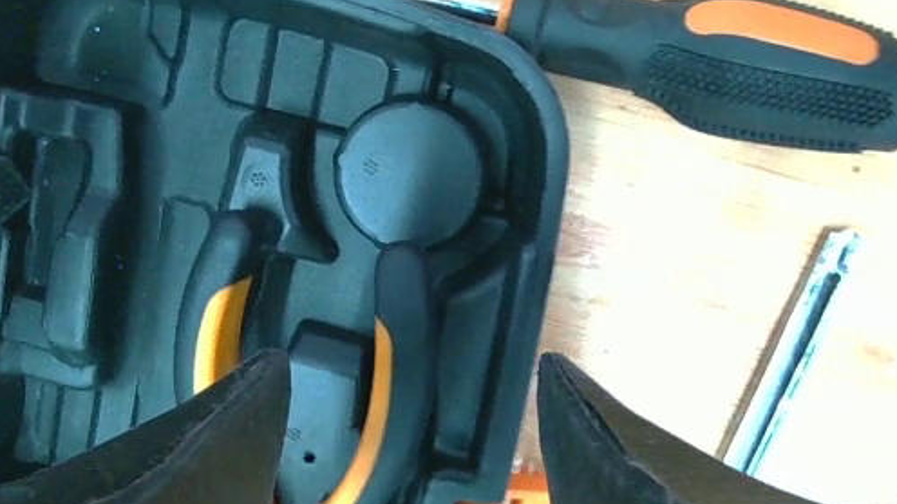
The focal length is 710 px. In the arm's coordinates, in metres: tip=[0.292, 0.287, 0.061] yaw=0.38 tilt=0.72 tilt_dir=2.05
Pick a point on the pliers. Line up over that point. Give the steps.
Pliers: pixel (358, 465)
Spot straight below the gripper: (416, 359)
Error right in the image ≈ -0.014 m
Error up in the image ≈ -0.027 m
Image right, in the arm's axes = (cos(yaw), sin(yaw)) = (cos(0.38), sin(0.38)) = (0.929, 0.371)
Image up, in the arm's axes = (-sin(yaw), cos(yaw)) = (-0.371, 0.929)
Move = error right × image right + error up × image up = -0.014 × (0.929, 0.371) + (-0.027) × (-0.371, 0.929) = (-0.003, -0.030) m
Goal = tip + move = (0.292, 0.287) + (-0.003, -0.030) = (0.289, 0.257) m
Length of the move = √((-0.003)² + (-0.030)²) = 0.030 m
Already lined up (within 0.02 m)? 0.030 ≥ 0.02, so no
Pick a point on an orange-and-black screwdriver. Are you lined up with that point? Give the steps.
Orange-and-black screwdriver: pixel (738, 56)
Spot straight below the gripper: (416, 359)
Error right in the image ≈ 0.068 m
Error up in the image ≈ 0.065 m
Image right, in the arm's axes = (cos(yaw), sin(yaw)) = (cos(0.38), sin(0.38)) = (0.929, 0.371)
Image up, in the arm's axes = (-sin(yaw), cos(yaw)) = (-0.371, 0.929)
Move = error right × image right + error up × image up = 0.068 × (0.929, 0.371) + 0.065 × (-0.371, 0.929) = (0.039, 0.086) m
Goal = tip + move = (0.292, 0.287) + (0.039, 0.086) = (0.331, 0.373) m
Length of the move = √(0.039² + 0.086²) = 0.094 m
Lined up (within 0.02 m)? 0.094 ≥ 0.02, so no
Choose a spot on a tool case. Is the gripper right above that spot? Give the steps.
Tool case: pixel (541, 212)
Spot straight below the gripper: (416, 359)
Error right in the image ≈ 0.027 m
Error up in the image ≈ 0.032 m
Image right, in the arm's axes = (cos(yaw), sin(yaw)) = (cos(0.38), sin(0.38)) = (0.929, 0.371)
Image up, in the arm's axes = (-sin(yaw), cos(yaw)) = (-0.371, 0.929)
Move = error right × image right + error up × image up = 0.027 × (0.929, 0.371) + 0.032 × (-0.371, 0.929) = (0.013, 0.040) m
Goal = tip + move = (0.292, 0.287) + (0.013, 0.040) = (0.305, 0.327) m
Length of the move = √(0.013² + 0.040²) = 0.042 m
Lined up (within 0.02 m)? 0.042 ≥ 0.02, so no
